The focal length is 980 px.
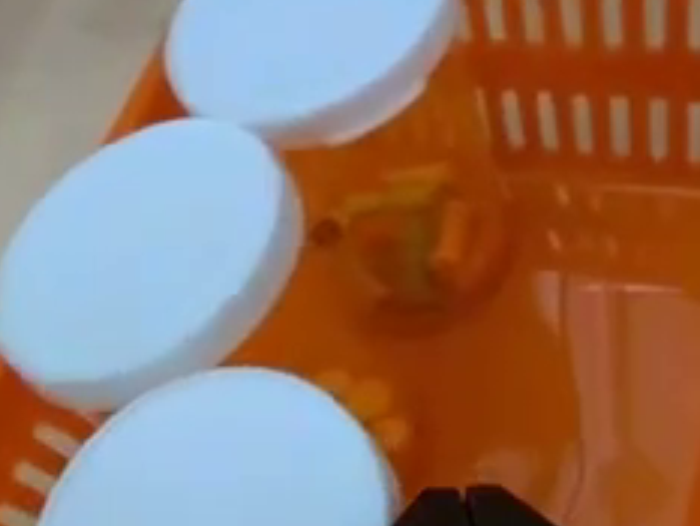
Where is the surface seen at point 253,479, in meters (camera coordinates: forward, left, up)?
(0.117, 0.012, -0.026)

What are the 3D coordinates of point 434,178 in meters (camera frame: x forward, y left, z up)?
(0.165, -0.014, 0.014)

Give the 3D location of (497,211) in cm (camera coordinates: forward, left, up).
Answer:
(18.8, -2.8, 0.9)

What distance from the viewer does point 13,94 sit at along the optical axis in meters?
0.277

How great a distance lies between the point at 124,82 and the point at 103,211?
0.125 meters

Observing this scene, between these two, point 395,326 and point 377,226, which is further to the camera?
point 395,326

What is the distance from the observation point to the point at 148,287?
0.137 m

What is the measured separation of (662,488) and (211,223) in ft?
0.280

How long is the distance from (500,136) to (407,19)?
0.189 feet

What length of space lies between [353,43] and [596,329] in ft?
0.232

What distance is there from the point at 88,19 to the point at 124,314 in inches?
6.79

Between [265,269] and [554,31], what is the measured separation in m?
0.079

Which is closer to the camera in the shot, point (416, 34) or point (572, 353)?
point (416, 34)

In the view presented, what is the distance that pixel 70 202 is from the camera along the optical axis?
150 mm

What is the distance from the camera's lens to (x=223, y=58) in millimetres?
156

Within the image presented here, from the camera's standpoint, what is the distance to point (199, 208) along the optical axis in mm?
141

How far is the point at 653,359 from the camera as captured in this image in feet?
0.564

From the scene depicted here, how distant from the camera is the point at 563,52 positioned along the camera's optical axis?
0.182m

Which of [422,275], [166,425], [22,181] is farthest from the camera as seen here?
[22,181]

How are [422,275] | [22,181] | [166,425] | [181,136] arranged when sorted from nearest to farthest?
[166,425] → [181,136] → [422,275] → [22,181]

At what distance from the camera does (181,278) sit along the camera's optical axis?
13.6 centimetres

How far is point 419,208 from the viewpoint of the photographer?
0.548 feet

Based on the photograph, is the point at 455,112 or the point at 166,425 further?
the point at 455,112
